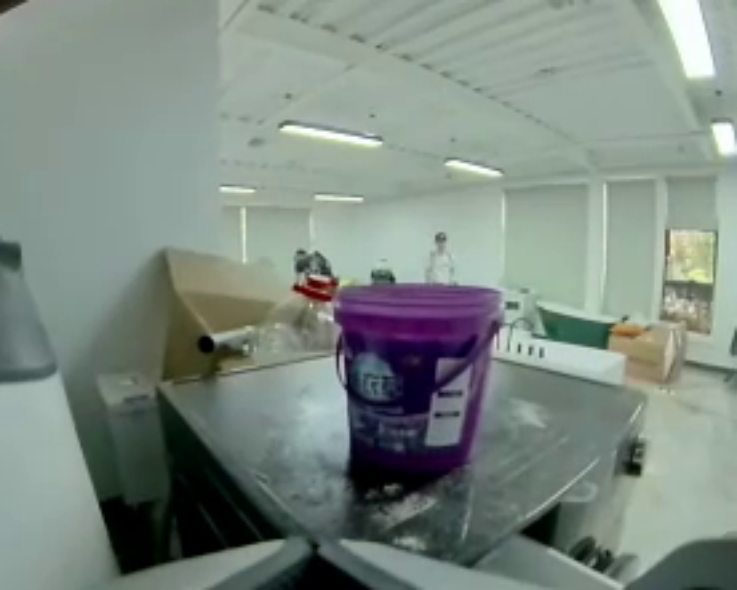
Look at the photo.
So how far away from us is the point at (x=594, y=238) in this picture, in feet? 17 ft
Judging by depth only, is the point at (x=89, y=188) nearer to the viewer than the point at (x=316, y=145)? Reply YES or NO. YES
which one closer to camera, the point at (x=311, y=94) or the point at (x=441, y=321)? The point at (x=441, y=321)
